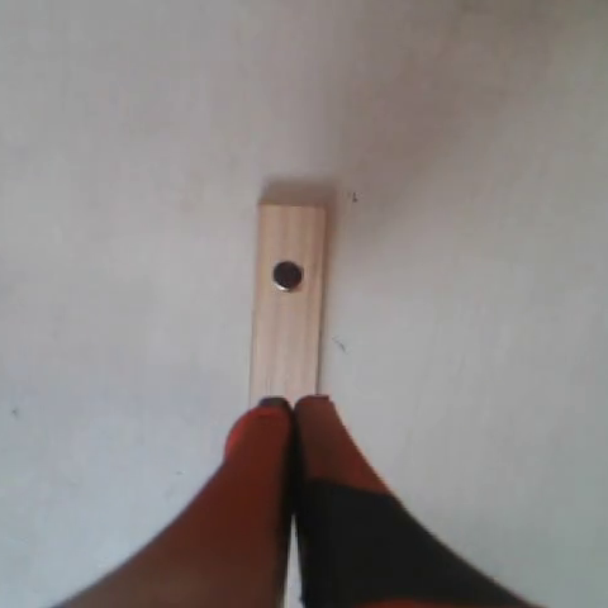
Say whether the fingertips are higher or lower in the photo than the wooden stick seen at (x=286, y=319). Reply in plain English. The fingertips are lower in the photo.
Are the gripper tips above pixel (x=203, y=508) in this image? Yes.
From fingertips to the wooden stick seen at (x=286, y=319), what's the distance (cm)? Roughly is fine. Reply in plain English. From the fingertips, the distance to the wooden stick seen at (x=286, y=319) comes to 5 centimetres.
